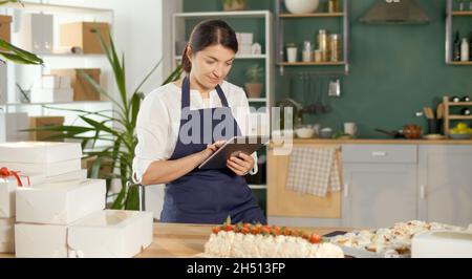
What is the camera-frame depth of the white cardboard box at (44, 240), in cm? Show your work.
Opposite edges: (14, 240), (67, 240)
Real span parallel to the image plane ≈ 15.1 cm
Span in the image = 67 − 14 = 53 px
Focal length ≈ 720 px
Depth = focal length × real span ÷ span in the image = 720 × 15.1 ÷ 53 = 205.1 cm
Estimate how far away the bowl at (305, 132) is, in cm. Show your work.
Opposite edges: (295, 134), (314, 131)
Real span parallel to the image plane ≈ 16.3 cm
Span in the image = √((314 − 295)² + (134 − 131)²) = 19 px
Depth = focal length × real span ÷ span in the image = 720 × 16.3 ÷ 19 = 617.7 cm
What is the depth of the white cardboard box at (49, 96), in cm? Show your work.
Opposite edges: (30, 95), (73, 95)
Real span parallel to the image plane ≈ 32.0 cm
Span in the image = 73 − 30 = 43 px
Depth = focal length × real span ÷ span in the image = 720 × 32.0 ÷ 43 = 535.8 cm
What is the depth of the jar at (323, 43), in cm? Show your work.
Opposite edges: (322, 28), (323, 61)
Real span parallel to the image plane ≈ 27.7 cm
Span in the image = √((323 − 322)² + (61 − 28)²) = 33 px
Depth = focal length × real span ÷ span in the image = 720 × 27.7 ÷ 33 = 604.4 cm
